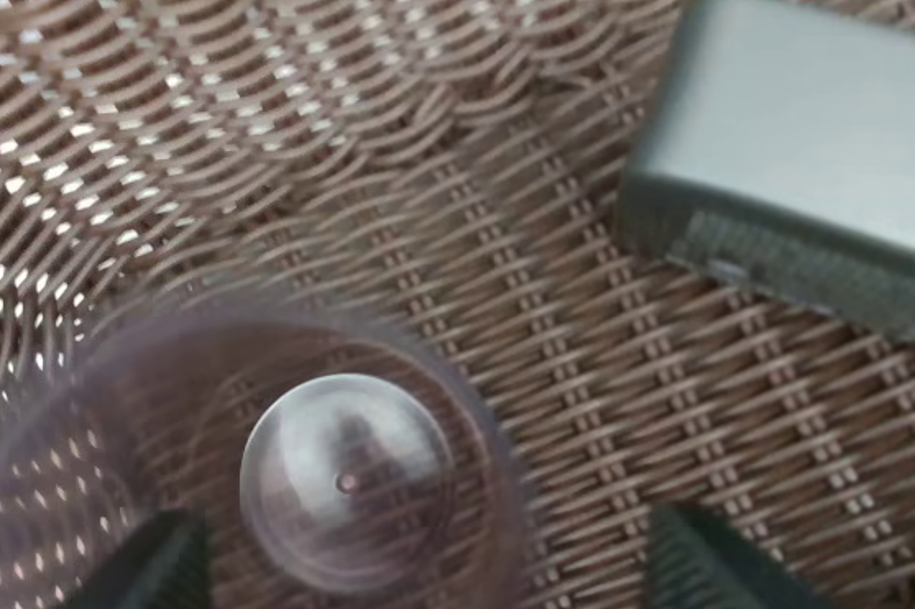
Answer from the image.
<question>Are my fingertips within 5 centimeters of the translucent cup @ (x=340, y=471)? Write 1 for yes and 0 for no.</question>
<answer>0</answer>
